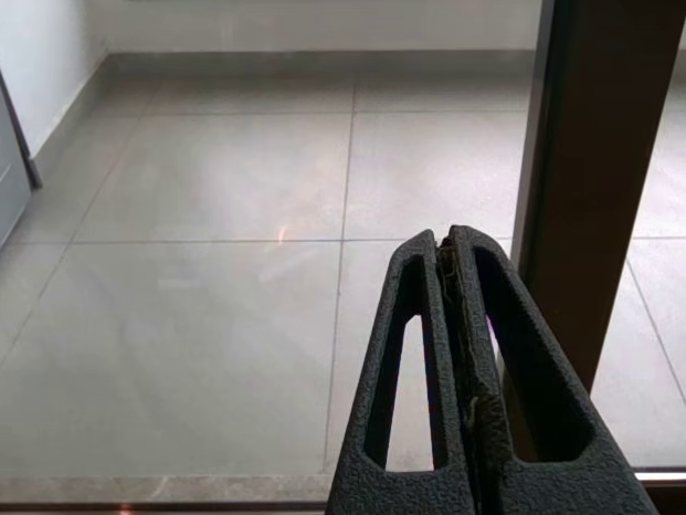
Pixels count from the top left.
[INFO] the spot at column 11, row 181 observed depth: 1.5 m
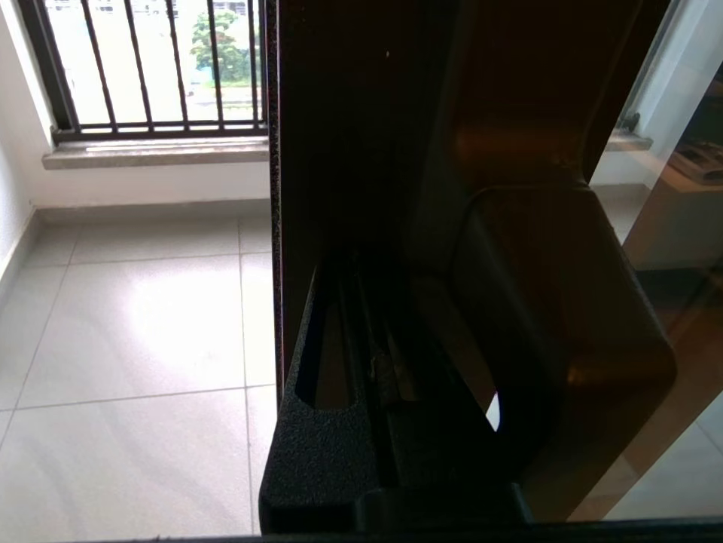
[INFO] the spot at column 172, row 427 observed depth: 1.2 m
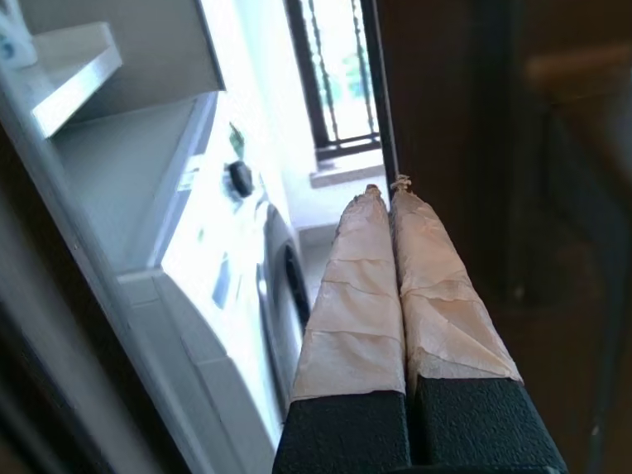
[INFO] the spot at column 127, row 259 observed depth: 0.6 m
